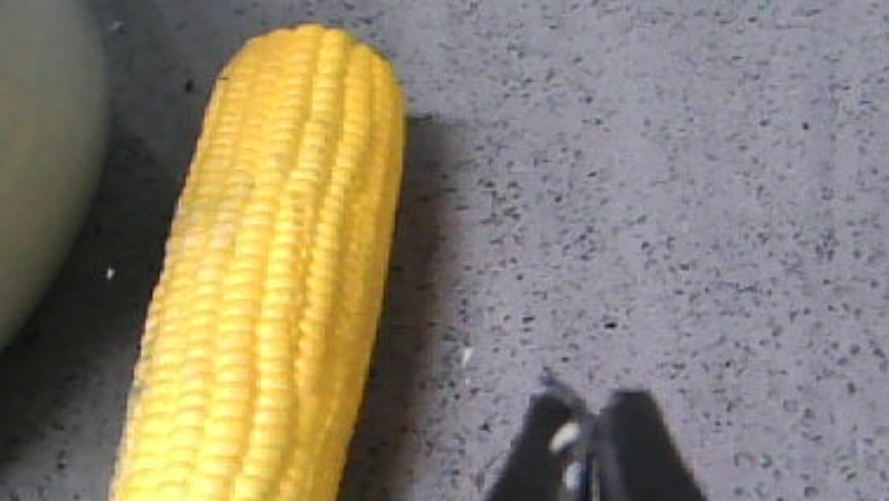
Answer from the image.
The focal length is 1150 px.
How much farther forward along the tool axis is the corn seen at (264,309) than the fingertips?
11.4 centimeters

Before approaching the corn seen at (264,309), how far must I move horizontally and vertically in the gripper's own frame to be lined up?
left by 6.6 centimeters, then down by 4.1 centimeters

